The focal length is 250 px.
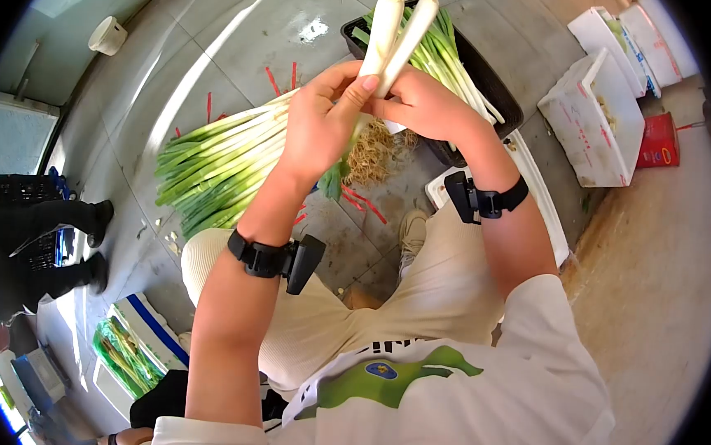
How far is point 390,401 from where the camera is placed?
256 mm

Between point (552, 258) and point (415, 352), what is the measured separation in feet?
0.827

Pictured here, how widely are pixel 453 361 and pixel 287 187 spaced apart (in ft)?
0.902

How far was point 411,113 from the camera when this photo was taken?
24.7cm

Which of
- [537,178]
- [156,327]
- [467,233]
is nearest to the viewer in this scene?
[467,233]

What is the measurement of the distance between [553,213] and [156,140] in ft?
5.306

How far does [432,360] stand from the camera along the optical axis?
11.00 inches

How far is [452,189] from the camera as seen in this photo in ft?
1.076

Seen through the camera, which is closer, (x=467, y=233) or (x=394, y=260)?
(x=467, y=233)

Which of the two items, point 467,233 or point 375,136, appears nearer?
point 467,233

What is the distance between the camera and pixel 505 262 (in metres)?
0.291

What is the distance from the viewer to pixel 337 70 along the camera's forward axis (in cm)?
21.7

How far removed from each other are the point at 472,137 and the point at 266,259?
10.36 inches

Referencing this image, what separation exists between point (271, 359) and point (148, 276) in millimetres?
813

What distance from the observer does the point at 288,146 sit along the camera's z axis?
24.1cm

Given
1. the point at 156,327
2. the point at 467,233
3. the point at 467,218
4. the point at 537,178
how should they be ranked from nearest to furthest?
the point at 467,218
the point at 467,233
the point at 156,327
the point at 537,178

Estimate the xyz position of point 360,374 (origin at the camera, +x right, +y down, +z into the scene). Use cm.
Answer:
(0.8, 20.1, 29.5)

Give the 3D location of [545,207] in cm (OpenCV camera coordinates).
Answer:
(76.0, -6.4, 80.3)

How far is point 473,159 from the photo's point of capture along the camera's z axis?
0.878 feet

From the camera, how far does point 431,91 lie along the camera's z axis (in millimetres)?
235

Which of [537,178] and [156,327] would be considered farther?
[537,178]

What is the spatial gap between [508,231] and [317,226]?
607 mm

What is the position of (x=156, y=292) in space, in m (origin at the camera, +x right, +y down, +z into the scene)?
(-0.802, 0.275, 0.762)
